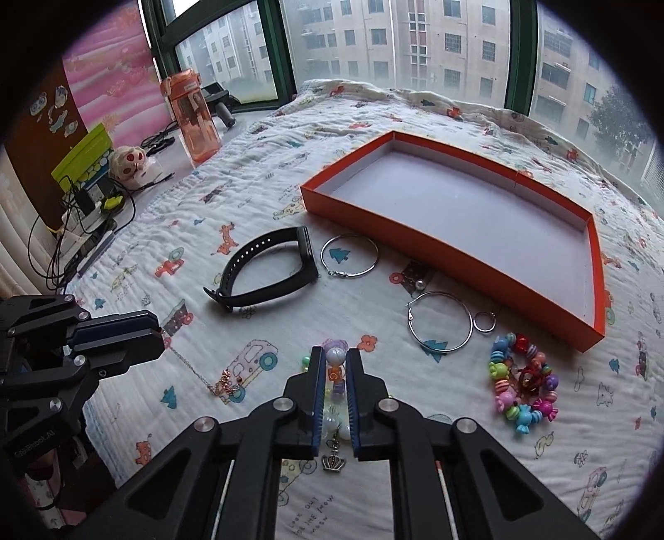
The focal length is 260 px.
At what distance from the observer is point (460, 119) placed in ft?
1.287

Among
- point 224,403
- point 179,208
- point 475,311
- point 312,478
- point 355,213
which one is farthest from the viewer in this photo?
point 179,208

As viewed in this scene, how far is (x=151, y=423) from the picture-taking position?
136 mm

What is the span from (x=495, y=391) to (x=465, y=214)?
17.3cm

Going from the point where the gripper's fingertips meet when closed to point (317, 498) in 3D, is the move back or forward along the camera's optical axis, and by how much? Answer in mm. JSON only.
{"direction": "back", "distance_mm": 21}

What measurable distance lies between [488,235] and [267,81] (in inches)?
31.14

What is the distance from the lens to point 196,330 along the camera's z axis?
0.186 metres

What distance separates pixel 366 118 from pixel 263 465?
51.2 centimetres

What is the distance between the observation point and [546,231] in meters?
0.205

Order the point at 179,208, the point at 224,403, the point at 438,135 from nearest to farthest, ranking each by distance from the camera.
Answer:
the point at 224,403, the point at 179,208, the point at 438,135

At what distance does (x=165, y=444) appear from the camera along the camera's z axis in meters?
0.127

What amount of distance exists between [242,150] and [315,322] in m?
0.375

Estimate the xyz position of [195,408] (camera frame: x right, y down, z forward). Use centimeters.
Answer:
(-9.7, 8.5, 14.6)

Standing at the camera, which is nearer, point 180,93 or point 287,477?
point 287,477

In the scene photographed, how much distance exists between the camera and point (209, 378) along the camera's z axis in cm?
16.0

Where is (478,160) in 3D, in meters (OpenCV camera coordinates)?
(0.184, -0.162, 0.257)

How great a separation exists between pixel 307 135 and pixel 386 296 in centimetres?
34.5

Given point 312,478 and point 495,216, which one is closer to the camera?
point 312,478

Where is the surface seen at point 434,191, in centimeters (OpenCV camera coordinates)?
(11.3, -10.7, 25.5)

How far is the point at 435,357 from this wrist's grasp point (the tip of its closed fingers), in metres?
0.072

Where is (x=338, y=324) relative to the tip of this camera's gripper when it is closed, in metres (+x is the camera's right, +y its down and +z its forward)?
(0.002, -0.011, 0.048)

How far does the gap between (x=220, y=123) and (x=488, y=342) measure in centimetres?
87.6

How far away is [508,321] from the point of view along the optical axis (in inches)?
6.30

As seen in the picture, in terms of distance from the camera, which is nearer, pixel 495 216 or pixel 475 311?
pixel 475 311

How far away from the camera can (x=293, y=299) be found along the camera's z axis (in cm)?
19.4

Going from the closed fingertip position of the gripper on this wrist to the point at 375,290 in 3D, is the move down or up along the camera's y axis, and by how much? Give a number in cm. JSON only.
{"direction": "up", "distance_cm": 3.4}

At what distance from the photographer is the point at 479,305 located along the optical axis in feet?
0.562
